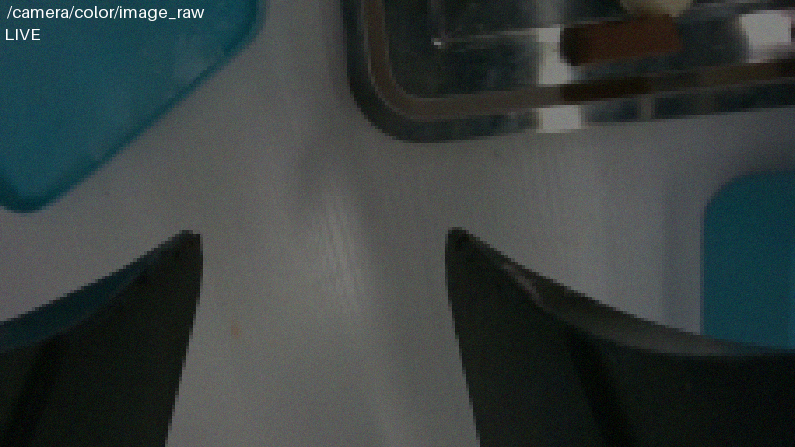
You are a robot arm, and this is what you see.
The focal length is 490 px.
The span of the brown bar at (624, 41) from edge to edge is 0.6 inches.
